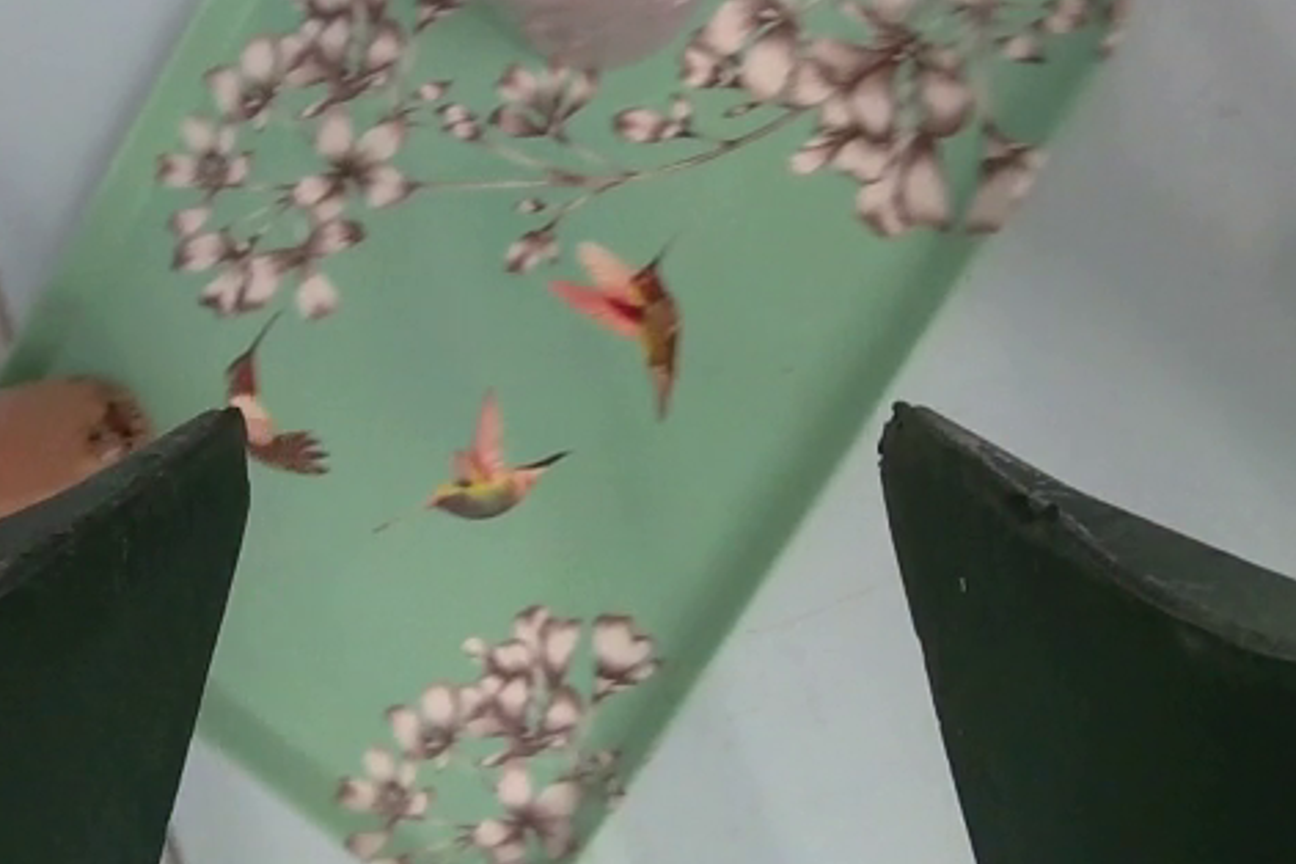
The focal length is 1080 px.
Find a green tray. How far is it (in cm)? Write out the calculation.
Position in the image: (353, 171)
Edge pixels: (197, 23), (841, 455)
Size in pixels = sqrt((841 - 197)^2 + (455 - 23)^2) = 775 px
Physical size: about 30.7 cm
Distance from the camera = focal length * physical size / size in pixels = 1080 * 30.7 / 775 = 42.8 cm
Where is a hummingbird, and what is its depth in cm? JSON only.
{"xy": [628, 298], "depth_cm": 40.9}
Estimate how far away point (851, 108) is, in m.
0.393
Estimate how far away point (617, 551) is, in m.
0.411
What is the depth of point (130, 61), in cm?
45.3
